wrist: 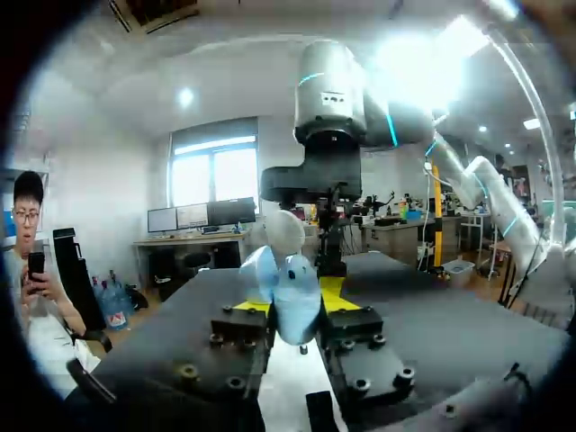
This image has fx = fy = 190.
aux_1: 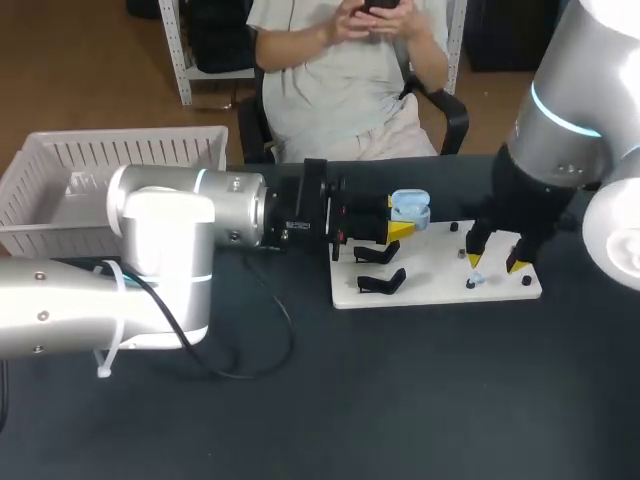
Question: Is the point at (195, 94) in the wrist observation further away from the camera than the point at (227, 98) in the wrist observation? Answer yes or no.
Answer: No

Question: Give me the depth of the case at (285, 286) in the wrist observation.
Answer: 0.10 m

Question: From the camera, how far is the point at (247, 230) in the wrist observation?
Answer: 2.37 m

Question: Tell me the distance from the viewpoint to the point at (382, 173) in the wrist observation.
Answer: 2.76 m

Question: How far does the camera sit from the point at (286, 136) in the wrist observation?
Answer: 2.75 m

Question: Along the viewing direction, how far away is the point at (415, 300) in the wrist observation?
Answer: 0.29 m

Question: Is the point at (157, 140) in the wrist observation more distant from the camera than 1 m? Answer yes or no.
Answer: Yes

